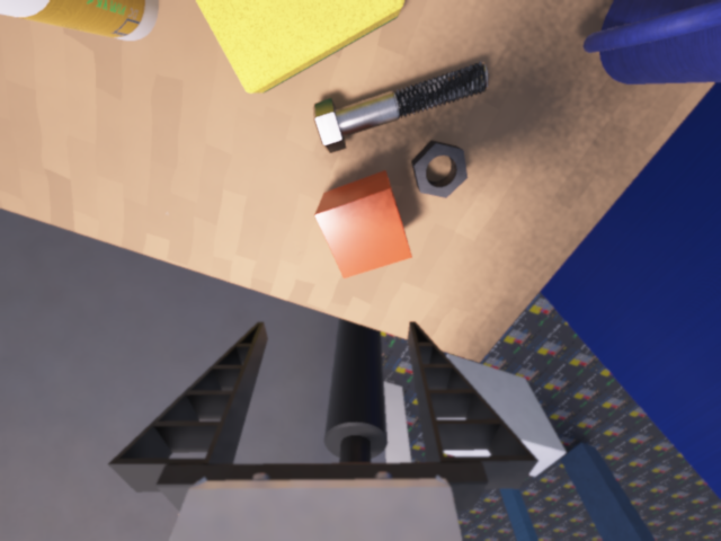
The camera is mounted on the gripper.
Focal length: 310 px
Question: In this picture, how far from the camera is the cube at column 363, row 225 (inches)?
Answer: 8.9 in.

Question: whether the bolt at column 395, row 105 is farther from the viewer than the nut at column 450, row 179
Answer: No.

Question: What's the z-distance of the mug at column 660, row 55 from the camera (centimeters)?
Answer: 17.8 cm.

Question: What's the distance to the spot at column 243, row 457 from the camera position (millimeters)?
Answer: 464 mm.

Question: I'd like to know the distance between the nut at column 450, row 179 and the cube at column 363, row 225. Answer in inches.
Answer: 3.4 in.

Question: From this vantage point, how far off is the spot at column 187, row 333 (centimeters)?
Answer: 60.4 cm.

